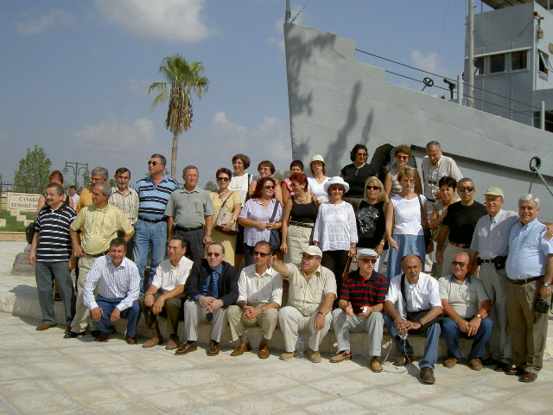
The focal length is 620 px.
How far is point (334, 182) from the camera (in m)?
6.925
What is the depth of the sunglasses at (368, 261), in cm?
630.0
